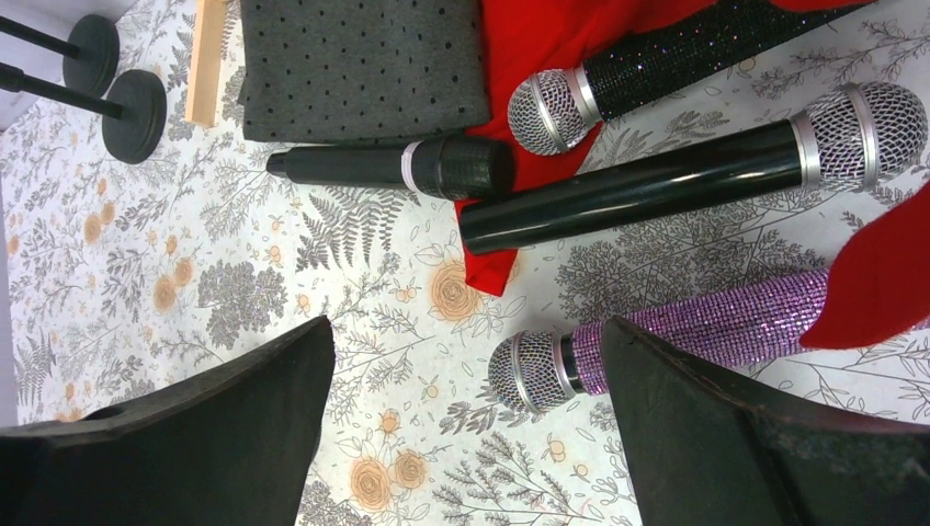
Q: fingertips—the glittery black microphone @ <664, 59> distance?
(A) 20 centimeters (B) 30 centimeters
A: A
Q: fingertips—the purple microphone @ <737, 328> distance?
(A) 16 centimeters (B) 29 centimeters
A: A
